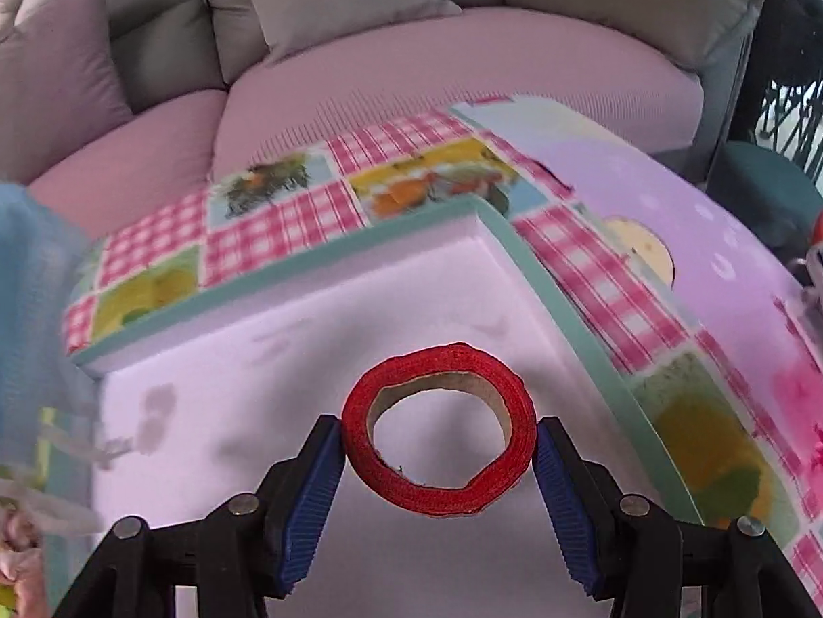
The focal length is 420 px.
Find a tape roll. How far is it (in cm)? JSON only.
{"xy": [461, 367], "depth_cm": 12.2}
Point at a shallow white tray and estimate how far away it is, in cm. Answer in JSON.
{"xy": [413, 614], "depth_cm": 13.0}
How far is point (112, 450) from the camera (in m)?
0.184
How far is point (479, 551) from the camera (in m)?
0.143
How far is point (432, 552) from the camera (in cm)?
14.5
